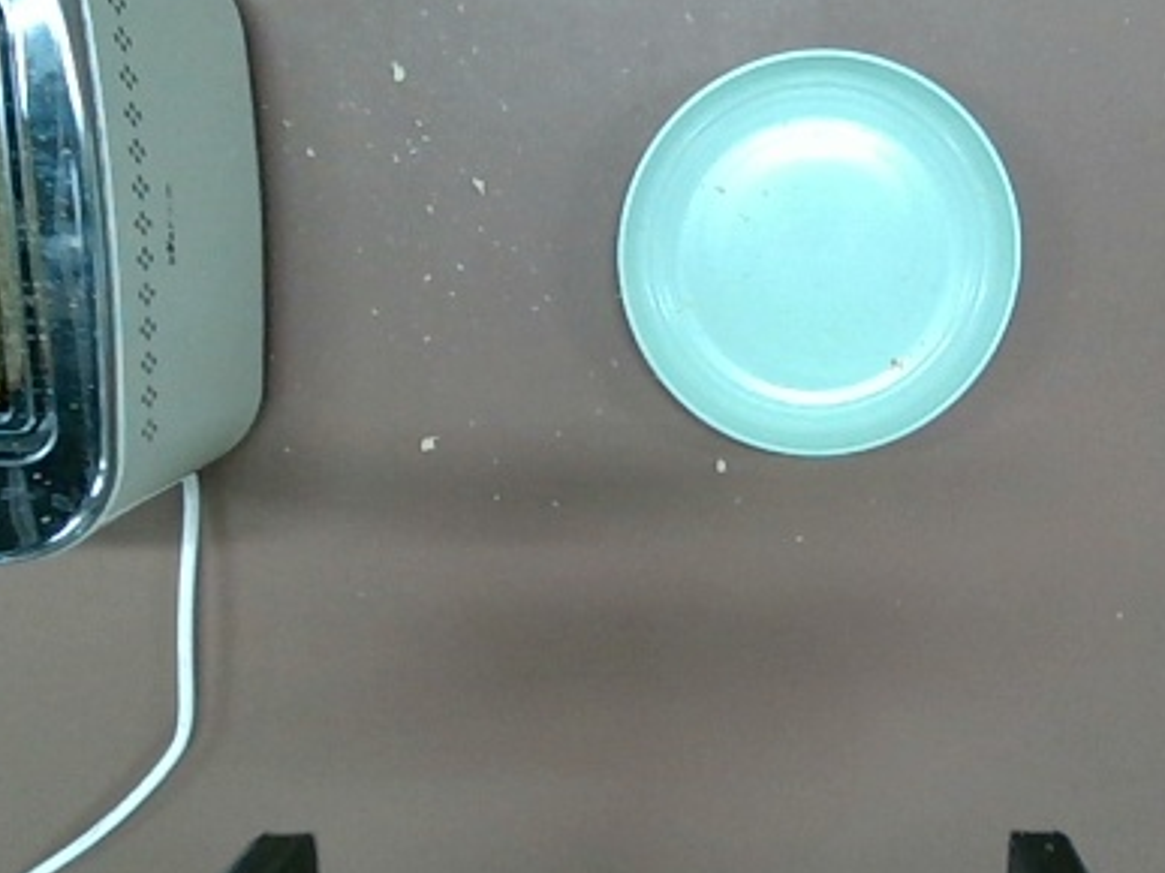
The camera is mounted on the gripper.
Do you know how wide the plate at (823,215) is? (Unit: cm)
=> 19.8
